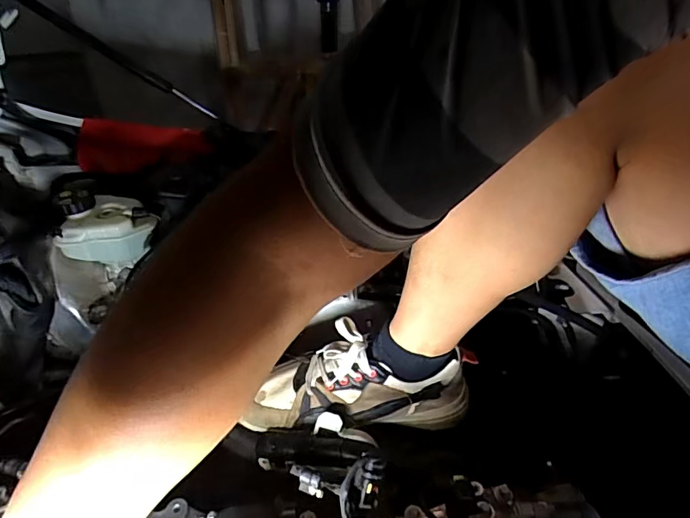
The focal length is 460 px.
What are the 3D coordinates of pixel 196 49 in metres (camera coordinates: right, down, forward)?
(-0.573, -0.809, 1.792)

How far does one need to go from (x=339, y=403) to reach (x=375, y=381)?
0.050 meters

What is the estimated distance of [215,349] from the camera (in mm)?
194

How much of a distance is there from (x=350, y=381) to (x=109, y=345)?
0.327 meters

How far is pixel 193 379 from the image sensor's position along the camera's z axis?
0.195 m

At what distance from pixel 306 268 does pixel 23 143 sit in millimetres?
1010

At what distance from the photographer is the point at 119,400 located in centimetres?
19.4

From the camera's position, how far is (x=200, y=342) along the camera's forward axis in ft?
0.630

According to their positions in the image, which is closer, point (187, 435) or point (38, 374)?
point (187, 435)

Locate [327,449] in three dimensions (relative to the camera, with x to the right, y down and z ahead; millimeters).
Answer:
(-18, 192, 468)

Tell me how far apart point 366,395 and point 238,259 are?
34.2 centimetres

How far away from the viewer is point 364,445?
0.472m

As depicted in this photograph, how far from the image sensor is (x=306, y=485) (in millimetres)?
355

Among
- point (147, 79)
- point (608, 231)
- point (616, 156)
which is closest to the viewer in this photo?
point (616, 156)

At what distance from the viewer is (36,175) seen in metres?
0.902

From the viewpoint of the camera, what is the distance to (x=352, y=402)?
0.494m

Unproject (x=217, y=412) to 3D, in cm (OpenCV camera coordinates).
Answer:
(-5.8, 7.0, 21.2)

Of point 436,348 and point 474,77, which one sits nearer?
point 474,77

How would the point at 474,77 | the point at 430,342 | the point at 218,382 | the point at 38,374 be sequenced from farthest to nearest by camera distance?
the point at 38,374
the point at 430,342
the point at 218,382
the point at 474,77

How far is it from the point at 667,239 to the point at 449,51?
9.23 inches

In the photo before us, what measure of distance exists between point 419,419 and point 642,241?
11.75 inches

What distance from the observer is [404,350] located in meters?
0.464

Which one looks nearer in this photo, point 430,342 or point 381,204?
point 381,204
